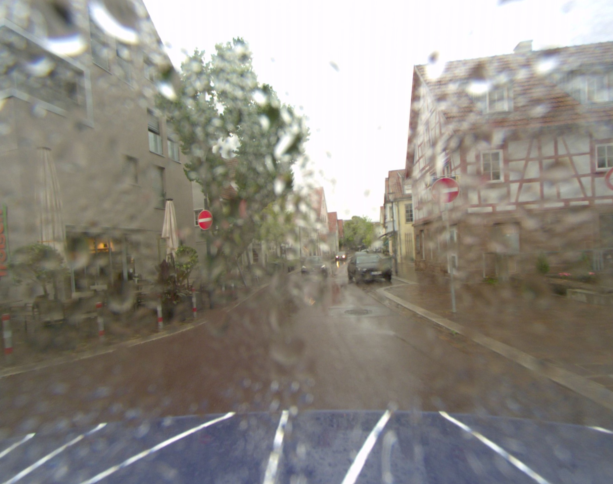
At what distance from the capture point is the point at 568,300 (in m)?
7.75

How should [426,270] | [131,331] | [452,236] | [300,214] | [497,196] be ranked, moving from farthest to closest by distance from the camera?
[300,214], [426,270], [452,236], [497,196], [131,331]

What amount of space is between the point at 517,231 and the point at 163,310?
1270cm

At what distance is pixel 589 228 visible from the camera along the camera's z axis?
1195 centimetres

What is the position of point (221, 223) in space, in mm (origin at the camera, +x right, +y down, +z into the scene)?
(-4002, -835, 14085)

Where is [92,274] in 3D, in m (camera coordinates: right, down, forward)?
(-10.66, 1.61, 14.39)

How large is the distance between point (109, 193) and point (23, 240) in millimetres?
4076

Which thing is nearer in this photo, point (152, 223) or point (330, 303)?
point (330, 303)

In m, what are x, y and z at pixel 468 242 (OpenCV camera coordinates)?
(6.11, 0.04, 12.14)

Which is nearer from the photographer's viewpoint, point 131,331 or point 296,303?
point 131,331

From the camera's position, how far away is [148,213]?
49.5ft

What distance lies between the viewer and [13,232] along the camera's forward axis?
959 centimetres

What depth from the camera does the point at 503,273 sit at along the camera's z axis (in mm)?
12186

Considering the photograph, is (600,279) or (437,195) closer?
(437,195)

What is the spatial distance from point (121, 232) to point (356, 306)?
433 inches

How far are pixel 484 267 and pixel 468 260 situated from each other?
580 mm

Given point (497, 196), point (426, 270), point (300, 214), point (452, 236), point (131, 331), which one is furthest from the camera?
point (300, 214)

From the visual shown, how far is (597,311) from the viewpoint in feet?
22.8

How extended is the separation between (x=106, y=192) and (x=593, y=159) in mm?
19066

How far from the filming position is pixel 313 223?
53.7 meters

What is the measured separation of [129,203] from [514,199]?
1619 cm

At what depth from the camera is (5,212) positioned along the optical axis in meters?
9.64

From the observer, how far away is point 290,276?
74.2 feet
